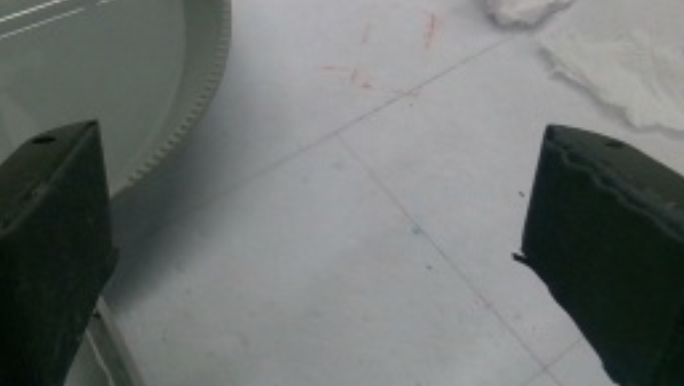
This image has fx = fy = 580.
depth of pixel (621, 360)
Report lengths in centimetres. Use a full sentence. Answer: Relative to the camera, pixel (621, 360) sits at a depth of 8.7 centimetres.
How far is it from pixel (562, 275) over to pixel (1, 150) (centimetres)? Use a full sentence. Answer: The straight-line distance between pixel (562, 275) and pixel (1, 150) is 16.4 centimetres.
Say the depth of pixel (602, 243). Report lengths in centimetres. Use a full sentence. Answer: The camera is separated from pixel (602, 243) by 9.0 centimetres.
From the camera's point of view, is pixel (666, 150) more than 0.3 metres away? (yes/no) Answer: No
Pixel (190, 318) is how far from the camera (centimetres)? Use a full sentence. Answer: Relative to the camera, pixel (190, 318) sits at a depth of 15.0 centimetres.
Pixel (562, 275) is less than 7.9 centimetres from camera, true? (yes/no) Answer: No
